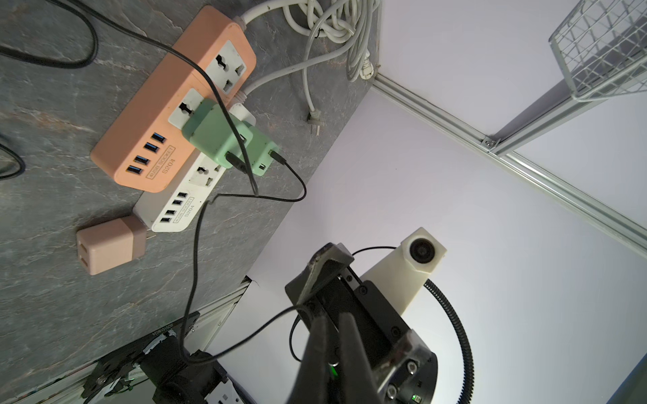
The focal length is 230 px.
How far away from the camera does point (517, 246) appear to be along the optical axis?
63.4 centimetres

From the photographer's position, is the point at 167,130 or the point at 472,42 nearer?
the point at 167,130

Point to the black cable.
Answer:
(195, 245)

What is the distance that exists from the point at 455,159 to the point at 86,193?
768 millimetres

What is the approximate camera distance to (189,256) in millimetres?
381

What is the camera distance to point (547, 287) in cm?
61.6

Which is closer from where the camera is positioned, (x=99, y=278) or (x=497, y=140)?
(x=99, y=278)

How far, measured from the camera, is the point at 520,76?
443 mm

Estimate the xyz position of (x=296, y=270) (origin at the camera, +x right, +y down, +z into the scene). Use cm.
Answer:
(-9.7, 21.6, 73.3)

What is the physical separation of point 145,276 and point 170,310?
5.88 inches

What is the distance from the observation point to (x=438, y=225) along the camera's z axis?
2.199ft

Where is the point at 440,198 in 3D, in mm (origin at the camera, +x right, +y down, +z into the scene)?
(338, -2, 674)

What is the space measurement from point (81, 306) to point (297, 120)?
14.98 inches

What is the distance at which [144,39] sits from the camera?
0.169 m

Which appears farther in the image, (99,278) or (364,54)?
(364,54)

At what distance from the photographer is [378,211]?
2.295 feet

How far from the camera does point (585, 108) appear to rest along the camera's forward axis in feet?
1.221

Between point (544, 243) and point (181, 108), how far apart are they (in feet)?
2.829
